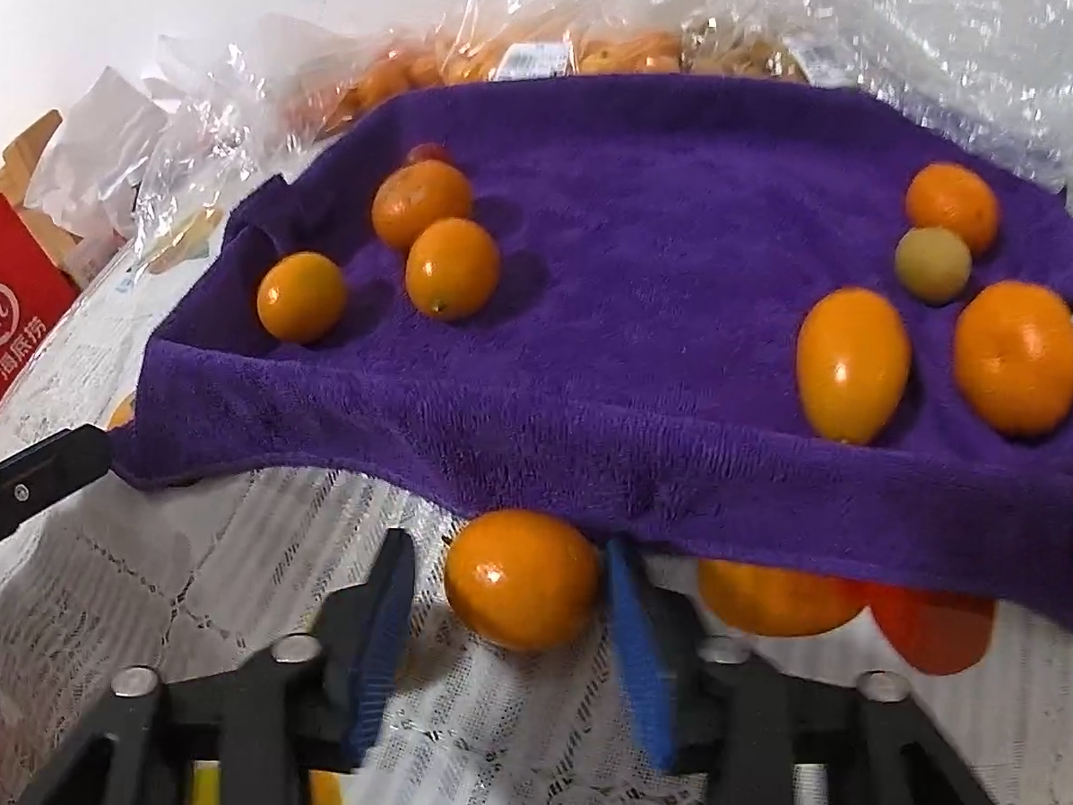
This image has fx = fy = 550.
- the orange fruit at 520,572, width
Tell me briefly.
- I'd say 1.3 inches.
- Is the orange fruit at 520,572 or is the purple towel at 669,224 the farther one from the camera? Tell me briefly.
- The more distant is the purple towel.
